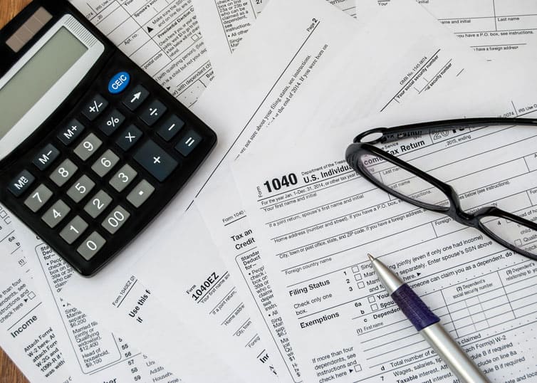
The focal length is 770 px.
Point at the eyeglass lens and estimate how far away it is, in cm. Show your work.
Location: (404, 181)
Edge pixels: (360, 158), (449, 206)
Span in pixels = √((449 − 360)² + (206 − 158)²) = 101 px
Actual span ≈ 5.4 cm
Distance from the camera = focal length × actual span ÷ span in pixels = 770 × 5.4 ÷ 101 = 41.2 cm
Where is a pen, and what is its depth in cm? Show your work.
Location: (427, 325)
Edge pixels: (367, 254), (477, 382)
Span in pixels = √((477 − 367)² + (382 − 254)²) = 169 px
Actual span ≈ 8.4 cm
Distance from the camera = focal length × actual span ÷ span in pixels = 770 × 8.4 ÷ 169 = 38.3 cm
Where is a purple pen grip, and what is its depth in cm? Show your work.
Location: (414, 307)
Edge pixels: (397, 289), (430, 324)
Span in pixels = √((430 − 397)² + (324 − 289)²) = 48 px
Actual span ≈ 2.5 cm
Distance from the camera = focal length × actual span ÷ span in pixels = 770 × 2.5 ÷ 48 = 40.1 cm
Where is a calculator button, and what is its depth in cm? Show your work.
Location: (155, 160)
Edge pixels: (140, 147), (170, 173)
Span in pixels = √((170 − 140)² + (173 − 147)²) = 40 px
Actual span ≈ 2.1 cm
Distance from the camera = focal length × actual span ÷ span in pixels = 770 × 2.1 ÷ 40 = 40.4 cm
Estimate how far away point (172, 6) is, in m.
0.434
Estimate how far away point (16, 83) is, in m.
0.406
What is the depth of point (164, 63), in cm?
43.0
